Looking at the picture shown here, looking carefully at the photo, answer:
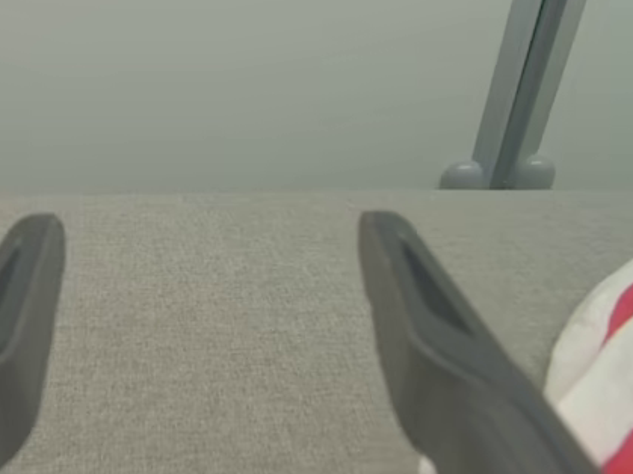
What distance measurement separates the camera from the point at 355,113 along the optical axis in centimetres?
65.4

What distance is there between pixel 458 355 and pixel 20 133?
566 millimetres

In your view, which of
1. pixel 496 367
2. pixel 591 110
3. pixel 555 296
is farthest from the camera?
pixel 591 110

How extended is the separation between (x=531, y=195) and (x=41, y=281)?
344 millimetres

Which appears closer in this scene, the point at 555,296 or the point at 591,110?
the point at 555,296

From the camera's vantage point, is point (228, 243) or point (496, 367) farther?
point (228, 243)

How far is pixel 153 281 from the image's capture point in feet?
0.94

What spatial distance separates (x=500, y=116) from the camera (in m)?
0.70

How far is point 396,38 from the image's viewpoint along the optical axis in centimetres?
62.5

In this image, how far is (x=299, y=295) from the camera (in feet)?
0.95

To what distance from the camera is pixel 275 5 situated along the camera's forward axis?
581mm

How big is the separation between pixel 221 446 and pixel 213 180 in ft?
1.48

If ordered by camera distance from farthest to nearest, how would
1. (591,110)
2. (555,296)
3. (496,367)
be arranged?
(591,110), (555,296), (496,367)

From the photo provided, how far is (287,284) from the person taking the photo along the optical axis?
0.29 meters

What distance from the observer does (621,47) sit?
0.70 meters

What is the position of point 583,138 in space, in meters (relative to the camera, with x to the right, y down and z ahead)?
(0.256, -0.097, 0.745)

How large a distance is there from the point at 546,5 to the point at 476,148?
0.461 ft

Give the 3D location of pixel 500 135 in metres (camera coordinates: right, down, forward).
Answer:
(0.172, -0.097, 0.715)

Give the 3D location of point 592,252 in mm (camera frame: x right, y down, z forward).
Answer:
(121, 6, 345)

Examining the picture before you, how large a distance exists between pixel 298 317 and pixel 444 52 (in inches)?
16.99

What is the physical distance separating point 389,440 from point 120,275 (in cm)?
12.4

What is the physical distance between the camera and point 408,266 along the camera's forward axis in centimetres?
9.7
